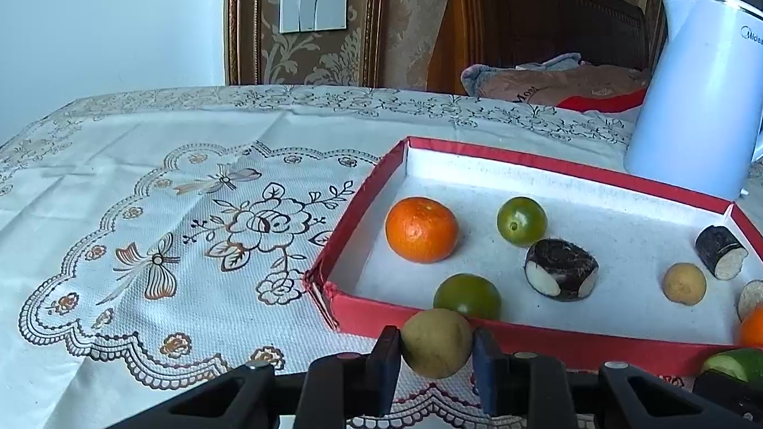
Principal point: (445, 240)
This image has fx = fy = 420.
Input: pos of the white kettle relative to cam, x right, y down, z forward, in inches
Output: [10.9, -5.3, 13.0]
